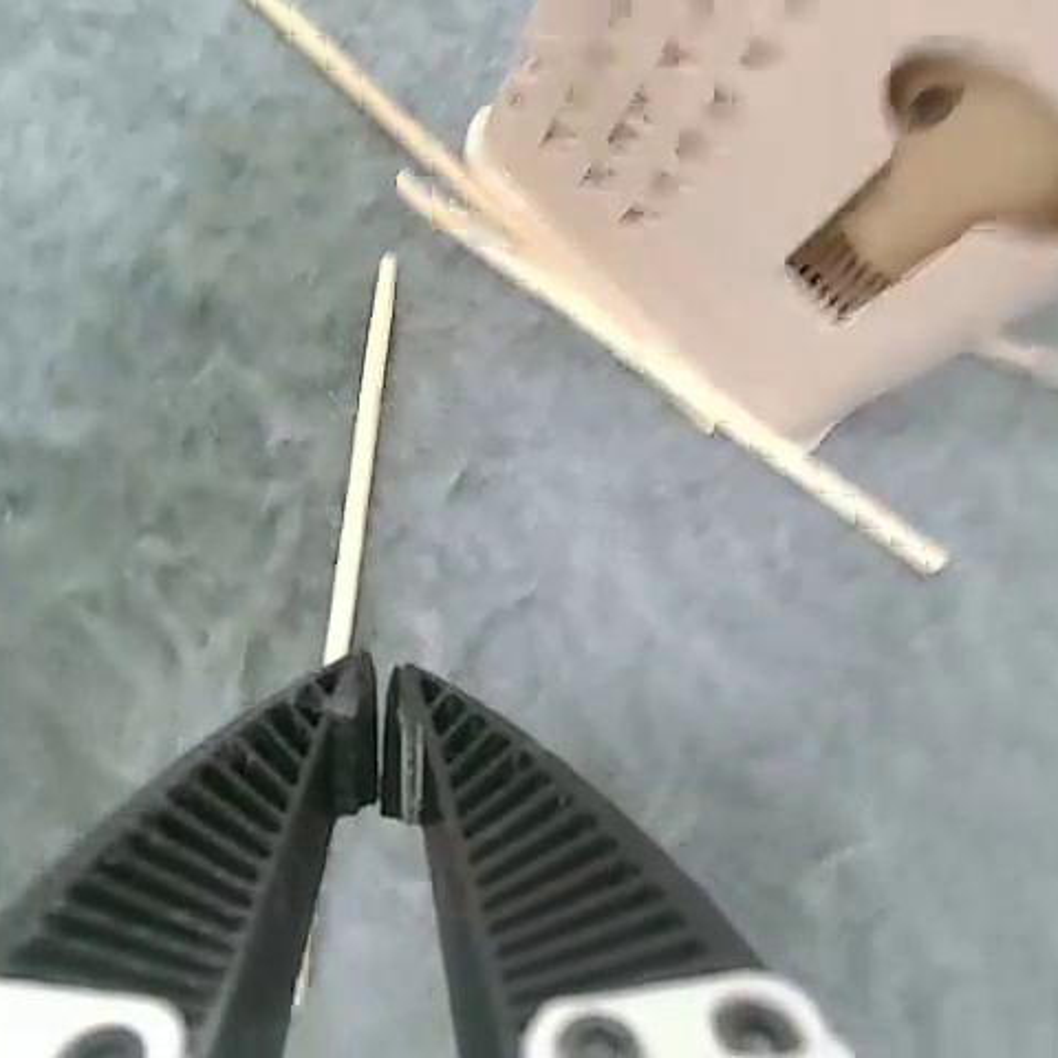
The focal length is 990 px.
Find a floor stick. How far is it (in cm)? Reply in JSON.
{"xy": [543, 285], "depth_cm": 29.5}
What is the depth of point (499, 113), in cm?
27.3
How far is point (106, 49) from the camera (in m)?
0.280
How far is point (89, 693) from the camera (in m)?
0.231
